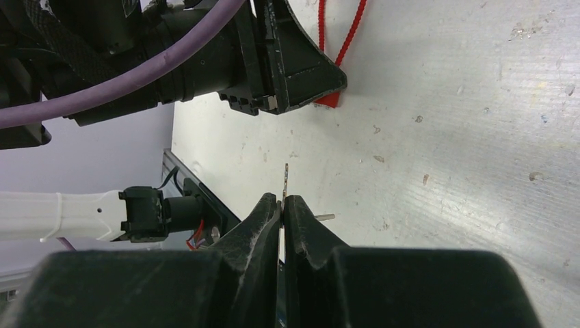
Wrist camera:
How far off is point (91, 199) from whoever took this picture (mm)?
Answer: Estimated at 418 millimetres.
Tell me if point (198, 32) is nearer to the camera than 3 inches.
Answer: Nope.
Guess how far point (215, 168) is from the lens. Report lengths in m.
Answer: Roughly 0.516 metres.
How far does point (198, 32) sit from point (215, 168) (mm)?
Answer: About 396 millimetres.
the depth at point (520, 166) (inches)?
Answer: The camera is 6.5 inches from point (520, 166).
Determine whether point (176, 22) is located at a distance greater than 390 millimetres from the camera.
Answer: Nope.
